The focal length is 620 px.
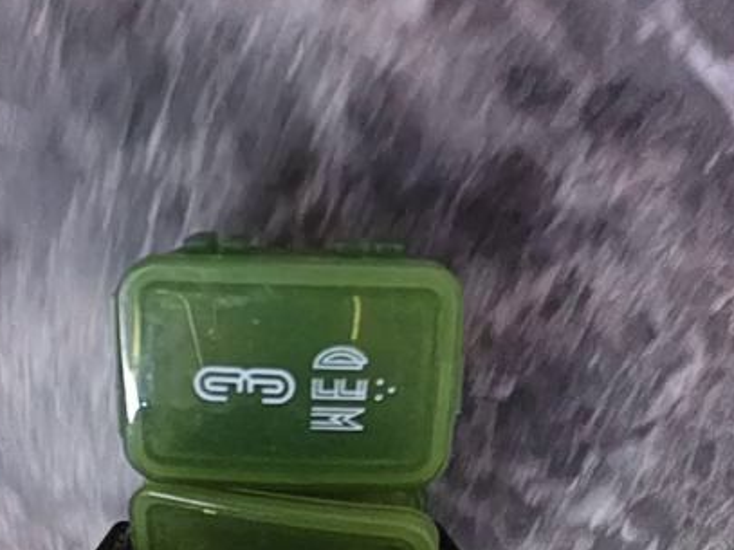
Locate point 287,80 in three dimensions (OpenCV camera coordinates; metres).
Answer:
(-0.013, -0.033, 0.102)

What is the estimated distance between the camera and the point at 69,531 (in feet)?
0.361

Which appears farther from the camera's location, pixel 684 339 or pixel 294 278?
pixel 684 339

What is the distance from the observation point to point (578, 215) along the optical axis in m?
0.112

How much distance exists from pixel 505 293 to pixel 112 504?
8.6 cm

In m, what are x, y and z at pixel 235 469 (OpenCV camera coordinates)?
(-0.016, 0.024, 0.073)

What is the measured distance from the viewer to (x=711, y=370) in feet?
0.400

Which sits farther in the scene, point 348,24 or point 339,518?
point 348,24

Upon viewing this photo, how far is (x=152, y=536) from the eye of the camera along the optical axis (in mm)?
73

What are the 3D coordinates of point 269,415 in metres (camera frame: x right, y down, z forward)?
(-0.011, 0.017, 0.072)

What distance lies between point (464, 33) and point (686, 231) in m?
0.060

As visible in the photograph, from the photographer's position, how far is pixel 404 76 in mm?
104

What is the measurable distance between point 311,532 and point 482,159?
2.72 inches

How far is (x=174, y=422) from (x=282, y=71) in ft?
0.203

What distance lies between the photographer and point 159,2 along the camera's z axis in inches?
3.82

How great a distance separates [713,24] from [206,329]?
0.117 meters

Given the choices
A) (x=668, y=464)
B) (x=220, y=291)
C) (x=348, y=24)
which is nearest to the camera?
(x=220, y=291)

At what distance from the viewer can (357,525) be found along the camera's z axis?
7.2 centimetres

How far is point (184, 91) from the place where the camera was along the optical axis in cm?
10.0

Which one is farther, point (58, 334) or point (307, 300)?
point (58, 334)

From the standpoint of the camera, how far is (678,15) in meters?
0.109

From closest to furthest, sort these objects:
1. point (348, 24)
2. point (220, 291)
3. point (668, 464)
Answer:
point (220, 291), point (348, 24), point (668, 464)
